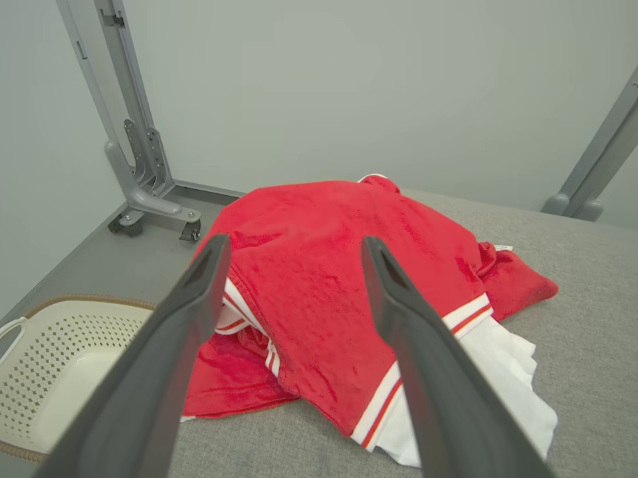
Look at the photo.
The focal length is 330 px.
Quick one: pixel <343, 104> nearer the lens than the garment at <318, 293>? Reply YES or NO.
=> NO
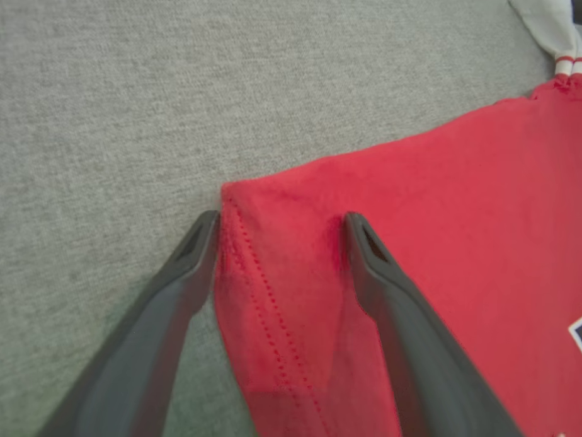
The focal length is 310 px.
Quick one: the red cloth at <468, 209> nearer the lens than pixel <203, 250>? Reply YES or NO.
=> NO
